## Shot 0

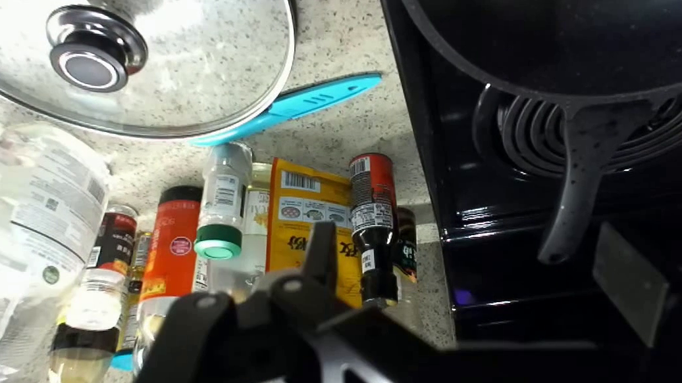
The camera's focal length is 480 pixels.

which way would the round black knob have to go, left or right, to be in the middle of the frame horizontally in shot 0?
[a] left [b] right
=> [b]
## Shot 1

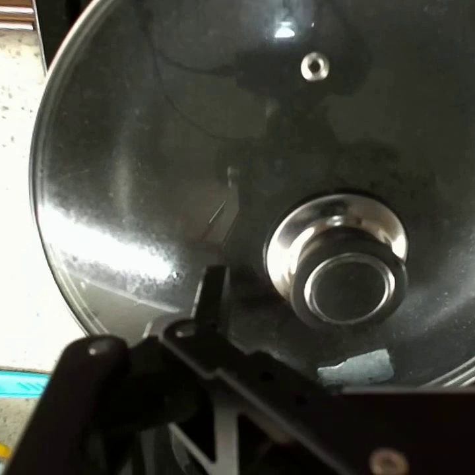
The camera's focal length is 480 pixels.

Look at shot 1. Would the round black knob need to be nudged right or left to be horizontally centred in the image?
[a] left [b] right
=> [a]
